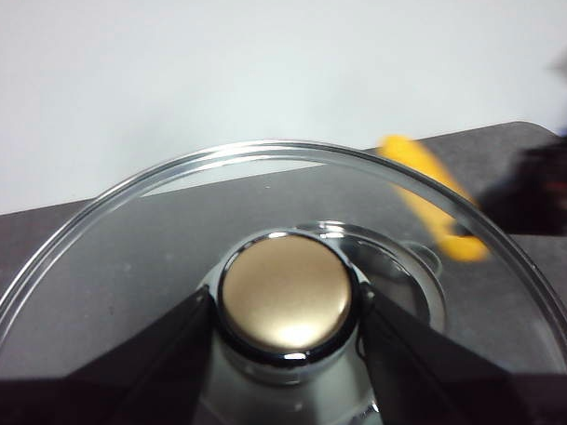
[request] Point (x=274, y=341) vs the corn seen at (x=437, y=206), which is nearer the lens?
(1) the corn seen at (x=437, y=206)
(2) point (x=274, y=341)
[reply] (2) point (x=274, y=341)
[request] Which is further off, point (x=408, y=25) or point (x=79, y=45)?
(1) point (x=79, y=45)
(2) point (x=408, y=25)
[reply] (2) point (x=408, y=25)
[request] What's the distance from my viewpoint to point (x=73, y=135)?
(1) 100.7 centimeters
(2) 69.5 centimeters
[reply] (2) 69.5 centimeters
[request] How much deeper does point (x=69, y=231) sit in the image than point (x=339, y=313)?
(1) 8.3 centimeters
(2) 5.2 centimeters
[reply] (1) 8.3 centimeters
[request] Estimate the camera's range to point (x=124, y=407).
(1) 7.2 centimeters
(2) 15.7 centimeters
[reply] (1) 7.2 centimeters
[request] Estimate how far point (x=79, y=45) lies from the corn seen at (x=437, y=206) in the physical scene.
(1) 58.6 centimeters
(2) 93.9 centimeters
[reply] (1) 58.6 centimeters
